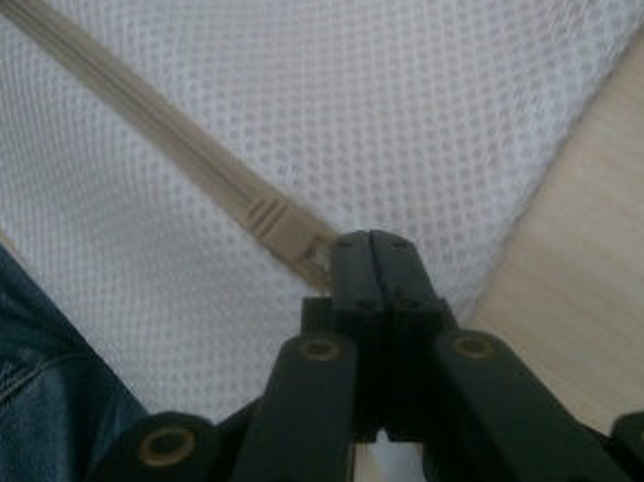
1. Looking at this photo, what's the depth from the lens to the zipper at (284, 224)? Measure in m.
0.118 metres
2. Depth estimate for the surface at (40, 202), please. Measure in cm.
16.3 centimetres
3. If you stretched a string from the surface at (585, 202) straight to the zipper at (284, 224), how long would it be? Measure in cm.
7.6 centimetres
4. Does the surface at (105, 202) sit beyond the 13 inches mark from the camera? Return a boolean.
false
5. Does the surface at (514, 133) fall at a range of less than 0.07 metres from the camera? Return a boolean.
false
